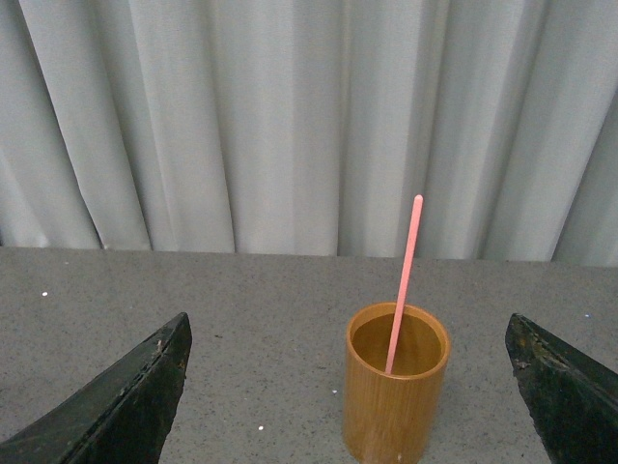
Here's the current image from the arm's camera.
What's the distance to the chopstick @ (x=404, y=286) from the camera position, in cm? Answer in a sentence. The distance between the lens and the chopstick @ (x=404, y=286) is 31.1 cm.
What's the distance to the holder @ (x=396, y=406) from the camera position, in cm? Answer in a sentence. The distance between the lens and the holder @ (x=396, y=406) is 28.4 cm.
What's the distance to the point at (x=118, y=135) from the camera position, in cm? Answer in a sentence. The distance between the lens and the point at (x=118, y=135) is 54.9 cm.
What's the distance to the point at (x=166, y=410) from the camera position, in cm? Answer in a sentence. The distance between the lens and the point at (x=166, y=410) is 8.6 cm.
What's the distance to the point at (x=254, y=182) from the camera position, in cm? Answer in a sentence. The distance between the lens and the point at (x=254, y=182) is 58.6 cm.
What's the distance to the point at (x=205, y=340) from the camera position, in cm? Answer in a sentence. The distance between the lens and the point at (x=205, y=340) is 47.1 cm.
